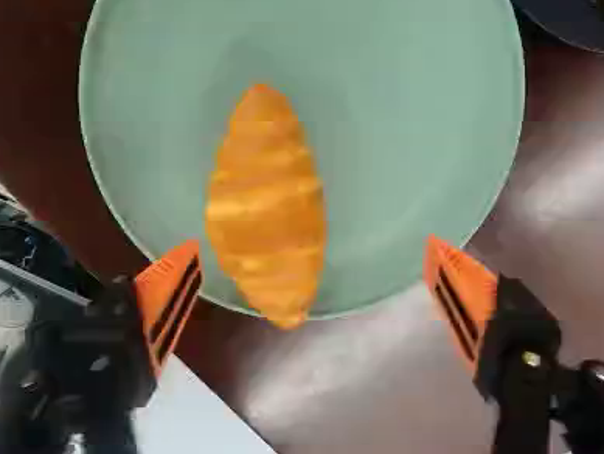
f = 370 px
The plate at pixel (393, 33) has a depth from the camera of 8 in.
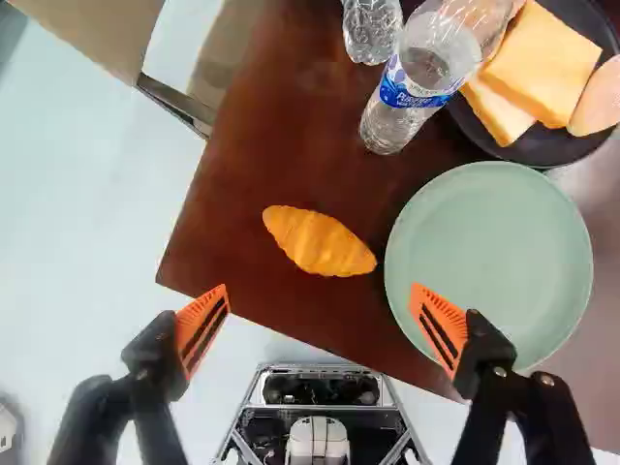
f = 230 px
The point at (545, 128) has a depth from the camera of 11 in.
